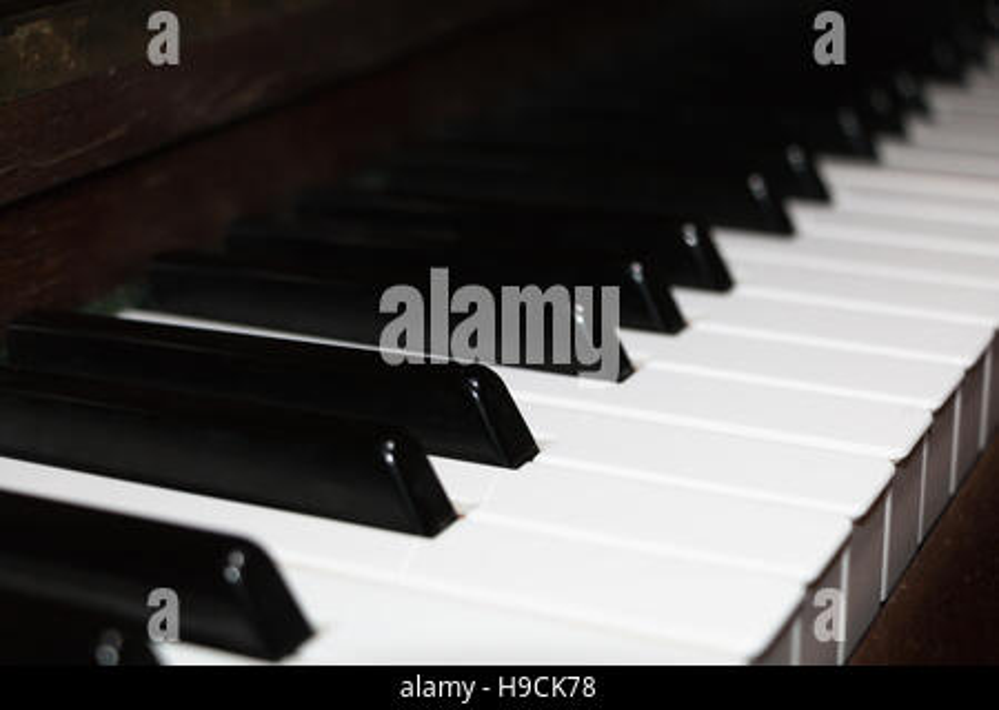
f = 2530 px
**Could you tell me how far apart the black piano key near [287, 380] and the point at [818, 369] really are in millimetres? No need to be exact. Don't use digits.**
Eighty-seven millimetres

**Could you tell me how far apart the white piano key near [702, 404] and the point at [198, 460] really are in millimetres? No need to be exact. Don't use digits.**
Eighty-one millimetres

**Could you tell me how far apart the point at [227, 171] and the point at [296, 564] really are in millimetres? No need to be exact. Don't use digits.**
One hundred forty-five millimetres

